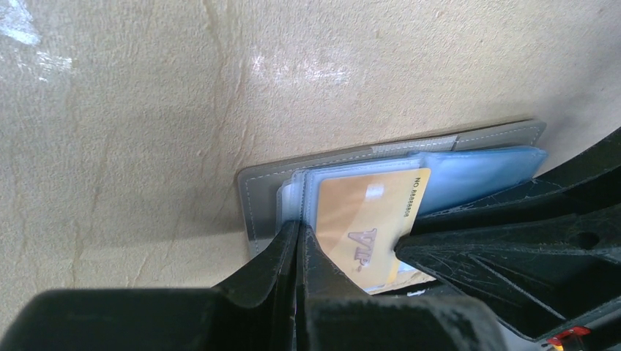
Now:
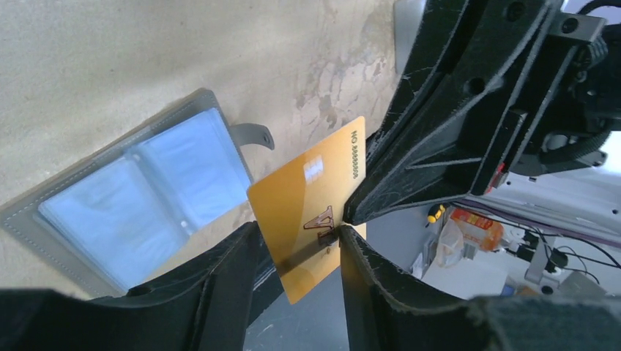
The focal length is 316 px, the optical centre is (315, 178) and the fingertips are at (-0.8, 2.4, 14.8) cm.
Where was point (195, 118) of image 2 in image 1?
[510, 152]
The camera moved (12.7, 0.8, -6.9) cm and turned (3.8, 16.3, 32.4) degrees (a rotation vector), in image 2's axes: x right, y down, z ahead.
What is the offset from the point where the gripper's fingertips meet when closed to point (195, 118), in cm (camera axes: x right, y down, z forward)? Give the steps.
In image 1: (510, 152)
Lens distortion: small
Without the rotation = (510, 152) rotated by (-3.8, -16.3, -32.4) degrees = (372, 108)
Parallax in x = 372 - 195 = 177 px
Pixels from centre = 372 - 315 = 57 px
Depth = (focal length × move right - pixels from centre × move ahead) / parallax = (316 × 12.7 - 57 × (-6.9)) / 177 = (4013.2 - (-393.3)) / 177 = 4406.5 / 177 = 24.9 cm
Right of the camera = (x - centre x) × depth / focal length = (195 - 315) × 24.9 / 316 = -9.5 cm
Down from the camera = (y - centre y) × depth / focal length = (118 - 178) × 24.9 / 316 = -4.7 cm
Offset = (right, down, depth) - fingertips = (-9.5, -4.7, 24.9) - (-0.8, 2.4, 14.8) = (-8.7, -7.1, 10.1) cm
Between the fingers? no
